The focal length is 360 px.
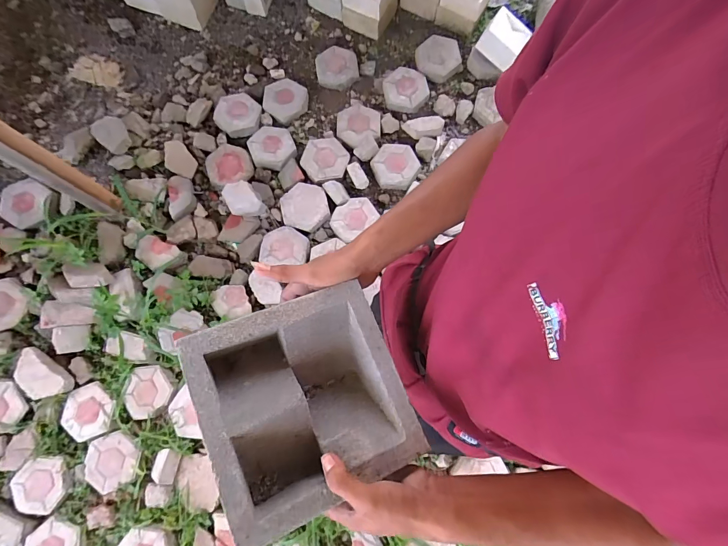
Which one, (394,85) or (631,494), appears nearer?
(631,494)

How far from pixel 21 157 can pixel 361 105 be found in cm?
127.7

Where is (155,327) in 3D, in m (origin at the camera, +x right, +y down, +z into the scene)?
(-0.810, 0.210, 1.415)

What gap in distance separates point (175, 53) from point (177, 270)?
1063mm

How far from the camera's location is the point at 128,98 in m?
1.671

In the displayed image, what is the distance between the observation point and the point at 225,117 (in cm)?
164.1

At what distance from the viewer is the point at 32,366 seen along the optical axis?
140.1 cm

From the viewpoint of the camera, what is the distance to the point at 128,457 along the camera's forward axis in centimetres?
138.2

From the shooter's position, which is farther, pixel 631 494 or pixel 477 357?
pixel 477 357

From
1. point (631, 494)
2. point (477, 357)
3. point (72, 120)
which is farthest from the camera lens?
point (72, 120)

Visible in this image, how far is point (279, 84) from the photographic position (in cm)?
172.9

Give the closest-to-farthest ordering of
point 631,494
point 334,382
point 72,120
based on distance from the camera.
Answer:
point 631,494 → point 334,382 → point 72,120

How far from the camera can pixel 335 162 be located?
5.358ft

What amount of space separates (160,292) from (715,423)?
5.160ft

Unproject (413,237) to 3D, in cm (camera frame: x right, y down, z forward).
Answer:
(6.0, -4.3, 44.4)

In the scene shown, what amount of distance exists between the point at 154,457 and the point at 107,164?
1.237m

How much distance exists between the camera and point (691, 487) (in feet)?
0.583

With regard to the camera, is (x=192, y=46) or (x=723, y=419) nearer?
(x=723, y=419)

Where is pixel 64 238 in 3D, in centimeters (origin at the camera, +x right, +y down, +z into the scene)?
(-121.3, -13.8, 147.5)

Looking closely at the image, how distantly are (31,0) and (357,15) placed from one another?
5.206 ft

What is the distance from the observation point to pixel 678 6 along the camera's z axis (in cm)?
17.2

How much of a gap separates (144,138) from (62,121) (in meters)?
0.382

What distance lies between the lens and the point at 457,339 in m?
0.350
